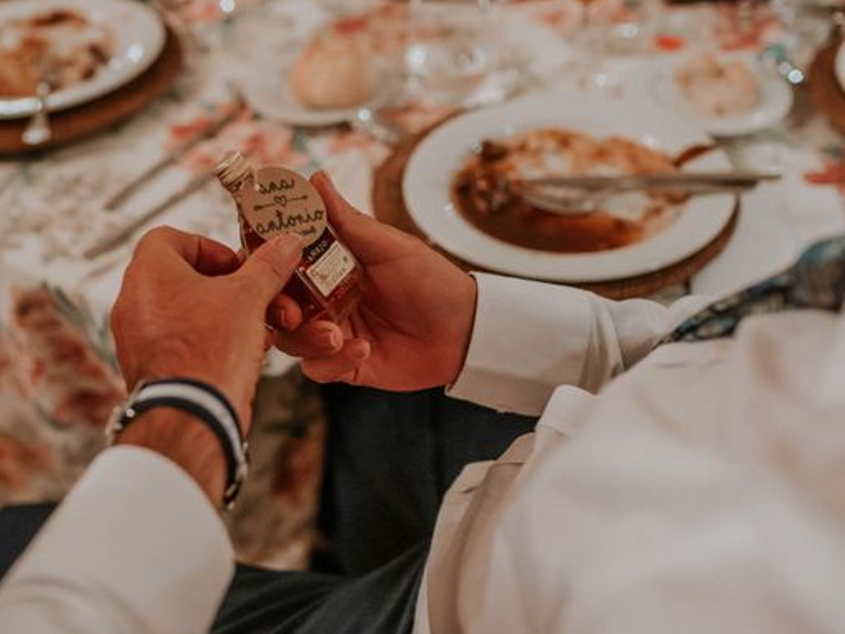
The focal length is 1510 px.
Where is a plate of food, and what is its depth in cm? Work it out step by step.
Pixel: (556, 152)
Edges: (403, 182), (732, 195)
Size in the image = sqrt((732 - 403)**2 + (195 - 182)**2) = 329 px
Physical size ~ 28.2 cm
Depth = focal length * physical size / size in the image = 1510 * 28.2 / 329 = 129.4 cm
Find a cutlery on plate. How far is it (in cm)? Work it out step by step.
Pixel: (609, 188)
Edges: (496, 202), (779, 175)
Size in the image = sqrt((779 - 496)**2 + (202 - 175)**2) = 284 px
Physical size ~ 23.8 cm
Depth = focal length * physical size / size in the image = 1510 * 23.8 / 284 = 126.5 cm
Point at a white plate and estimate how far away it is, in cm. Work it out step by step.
Pixel: (581, 118)
Edges: (405, 182), (734, 198)
Size in the image = sqrt((734 - 405)**2 + (198 - 182)**2) = 329 px
Physical size ~ 28.2 cm
Depth = focal length * physical size / size in the image = 1510 * 28.2 / 329 = 129.4 cm
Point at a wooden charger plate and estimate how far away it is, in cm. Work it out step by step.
Pixel: (612, 290)
Edges: (373, 190), (699, 270)
Size in the image = sqrt((699 - 373)**2 + (270 - 190)**2) = 336 px
Physical size ~ 28.3 cm
Depth = focal length * physical size / size in the image = 1510 * 28.3 / 336 = 127.2 cm
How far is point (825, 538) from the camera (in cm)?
80.2
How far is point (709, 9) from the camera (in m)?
1.520
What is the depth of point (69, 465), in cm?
149.8
